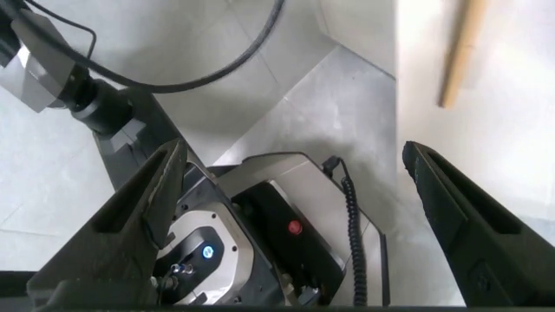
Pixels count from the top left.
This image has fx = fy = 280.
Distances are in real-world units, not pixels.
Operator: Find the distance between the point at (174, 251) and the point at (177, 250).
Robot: 0.4 cm
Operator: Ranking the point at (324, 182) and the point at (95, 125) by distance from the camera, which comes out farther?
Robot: The point at (324, 182)
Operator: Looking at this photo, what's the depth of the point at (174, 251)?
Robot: 40.1 cm
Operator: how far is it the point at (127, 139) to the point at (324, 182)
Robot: 47.4 cm
